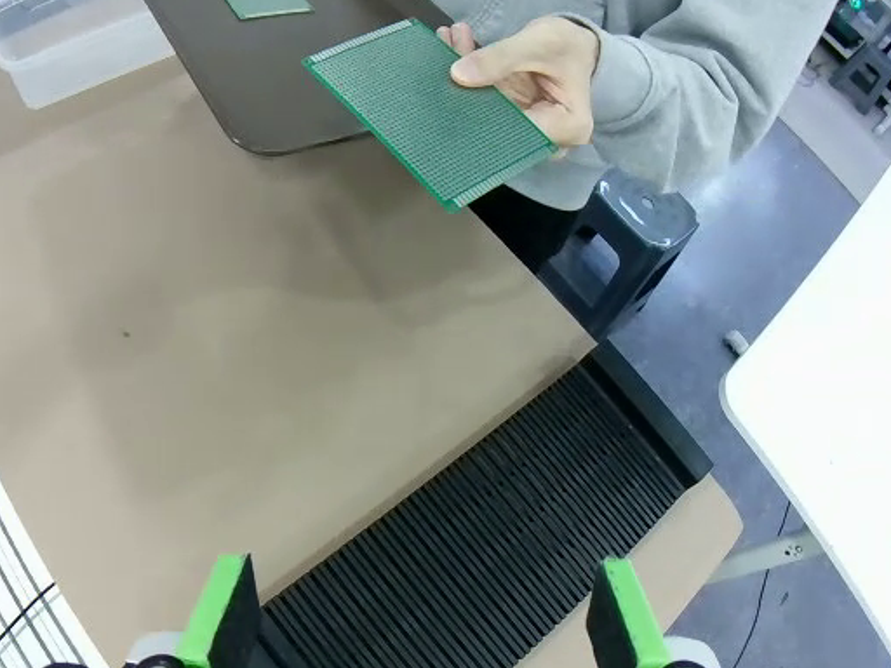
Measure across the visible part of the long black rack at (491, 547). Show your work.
Actual span ~ 18.1 cm
Opposite edges: (413, 492), (539, 643)
Span in the image = sqrt((539 - 413)**2 + (643 - 492)**2) = 197 px
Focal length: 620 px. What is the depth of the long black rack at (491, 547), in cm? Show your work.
Depth = focal length * actual span / span in the image = 620 * 18.1 / 197 = 57.0 cm
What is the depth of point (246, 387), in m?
0.584
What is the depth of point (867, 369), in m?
0.766
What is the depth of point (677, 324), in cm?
182.1
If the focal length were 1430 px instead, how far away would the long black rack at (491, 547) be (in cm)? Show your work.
Depth = focal length * actual span / span in the image = 1430 * 18.1 / 197 = 131.4 cm
